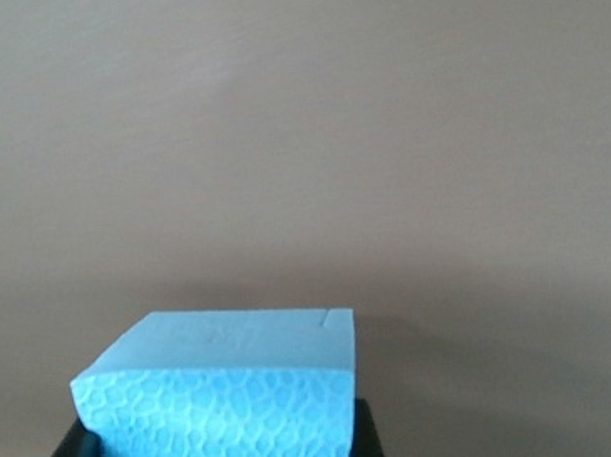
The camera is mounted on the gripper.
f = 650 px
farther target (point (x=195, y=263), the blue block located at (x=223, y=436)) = point (x=195, y=263)
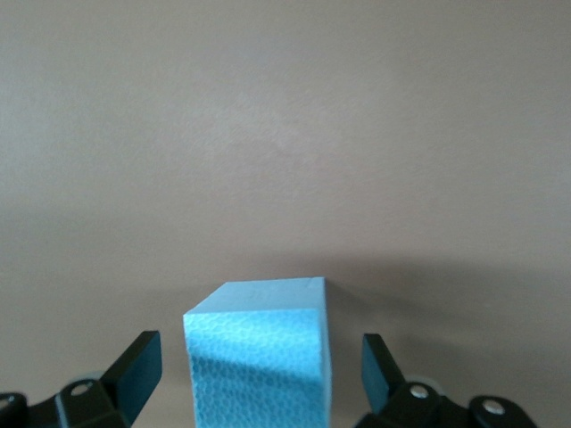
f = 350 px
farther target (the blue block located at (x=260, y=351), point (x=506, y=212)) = point (x=506, y=212)
